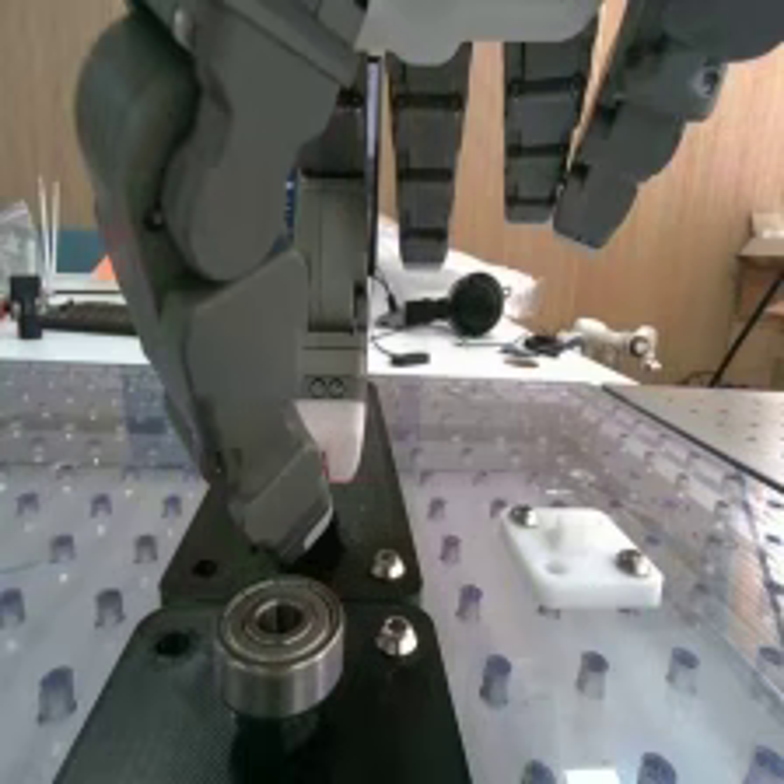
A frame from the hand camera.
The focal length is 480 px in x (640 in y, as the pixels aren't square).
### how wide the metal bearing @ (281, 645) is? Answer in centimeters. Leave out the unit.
2.1

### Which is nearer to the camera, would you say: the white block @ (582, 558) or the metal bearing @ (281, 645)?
metal bearing

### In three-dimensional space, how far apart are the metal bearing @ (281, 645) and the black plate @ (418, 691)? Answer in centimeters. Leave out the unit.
3.2

